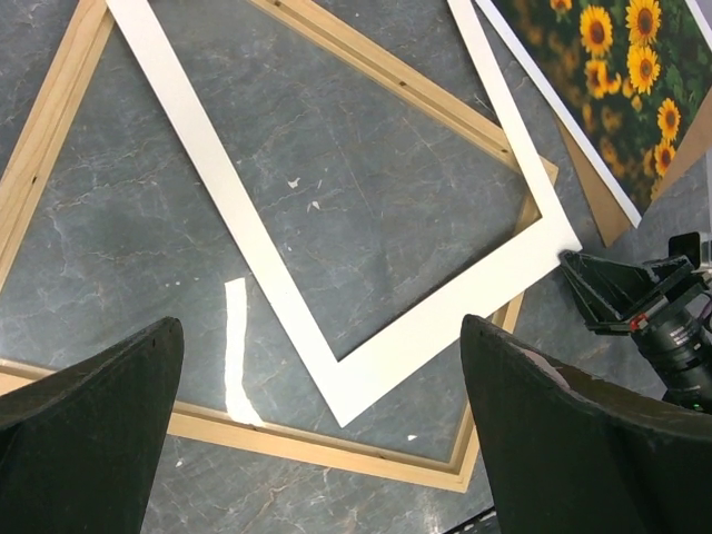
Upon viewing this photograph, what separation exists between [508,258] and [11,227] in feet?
1.388

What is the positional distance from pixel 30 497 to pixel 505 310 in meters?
0.469

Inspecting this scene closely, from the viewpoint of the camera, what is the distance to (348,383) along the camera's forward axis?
409mm

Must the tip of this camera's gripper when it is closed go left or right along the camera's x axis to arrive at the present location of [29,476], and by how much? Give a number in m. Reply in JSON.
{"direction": "left", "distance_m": 0.038}

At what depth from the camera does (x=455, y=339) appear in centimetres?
46.6

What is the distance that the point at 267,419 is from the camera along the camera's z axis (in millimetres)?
375

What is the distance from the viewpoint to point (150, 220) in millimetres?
327

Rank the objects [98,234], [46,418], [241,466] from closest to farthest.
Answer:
[46,418] → [98,234] → [241,466]

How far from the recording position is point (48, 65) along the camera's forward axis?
0.293 metres

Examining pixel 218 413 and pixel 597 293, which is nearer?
pixel 218 413

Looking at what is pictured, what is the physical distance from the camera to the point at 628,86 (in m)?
0.579

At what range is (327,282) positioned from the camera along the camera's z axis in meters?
0.396

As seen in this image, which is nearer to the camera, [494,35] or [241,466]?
[241,466]

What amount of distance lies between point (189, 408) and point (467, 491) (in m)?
0.293

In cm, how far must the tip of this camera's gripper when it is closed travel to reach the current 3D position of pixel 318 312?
24.6

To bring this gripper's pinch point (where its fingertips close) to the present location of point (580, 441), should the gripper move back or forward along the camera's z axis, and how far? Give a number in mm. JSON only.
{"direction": "back", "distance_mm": 67}

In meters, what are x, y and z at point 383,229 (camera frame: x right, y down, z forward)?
(0.023, -0.032, 0.422)

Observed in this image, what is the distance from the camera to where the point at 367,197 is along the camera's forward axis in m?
0.413

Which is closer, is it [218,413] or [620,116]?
[218,413]

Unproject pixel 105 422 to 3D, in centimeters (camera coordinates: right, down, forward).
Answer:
(-5.1, 3.1, 9.3)

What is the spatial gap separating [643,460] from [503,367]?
0.049 m

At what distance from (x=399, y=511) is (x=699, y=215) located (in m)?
0.559

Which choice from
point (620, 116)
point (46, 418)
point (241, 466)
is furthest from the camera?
point (620, 116)

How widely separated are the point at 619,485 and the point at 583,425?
1.1cm

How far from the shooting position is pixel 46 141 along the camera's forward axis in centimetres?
29.1

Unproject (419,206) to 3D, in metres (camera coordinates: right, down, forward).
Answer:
(0.057, -0.055, 0.440)

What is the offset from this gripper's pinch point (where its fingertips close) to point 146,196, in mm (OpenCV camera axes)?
(-134, -68, 176)
